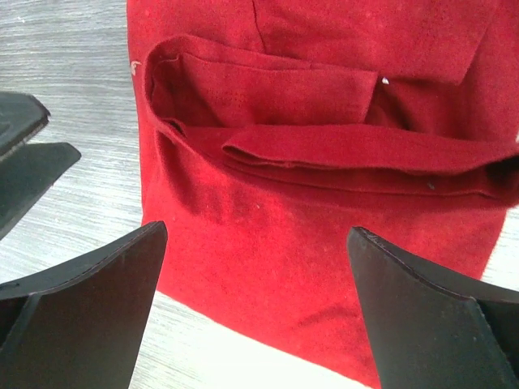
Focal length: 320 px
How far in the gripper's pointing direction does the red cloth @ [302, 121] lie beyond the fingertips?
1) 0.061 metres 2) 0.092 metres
1)
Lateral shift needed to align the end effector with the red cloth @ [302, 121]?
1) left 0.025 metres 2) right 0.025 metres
2)
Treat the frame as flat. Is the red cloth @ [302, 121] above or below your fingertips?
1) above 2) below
1)
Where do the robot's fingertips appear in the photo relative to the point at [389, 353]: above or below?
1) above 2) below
1)
